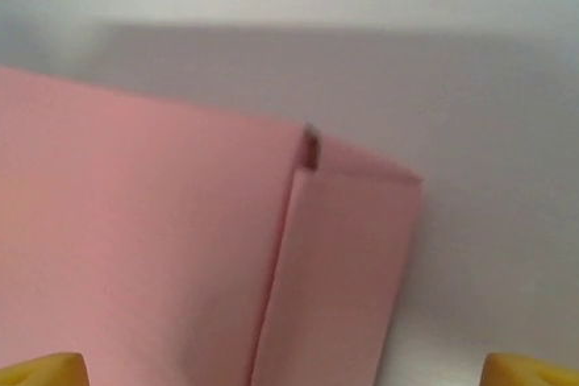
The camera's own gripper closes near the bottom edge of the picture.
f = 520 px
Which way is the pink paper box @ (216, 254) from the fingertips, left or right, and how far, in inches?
0.6 inches to the left

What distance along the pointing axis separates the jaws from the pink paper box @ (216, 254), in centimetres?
1.6 centimetres

